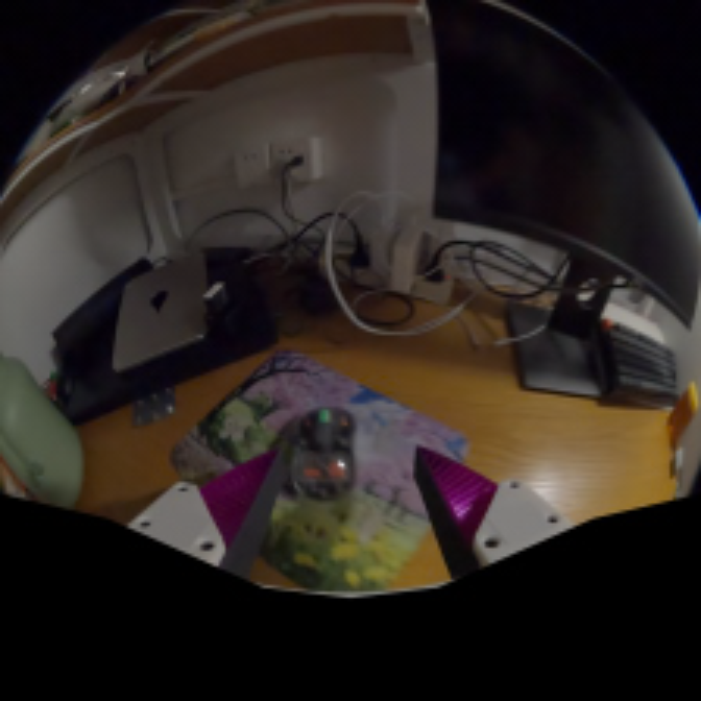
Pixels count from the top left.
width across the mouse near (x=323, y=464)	4.9 centimeters
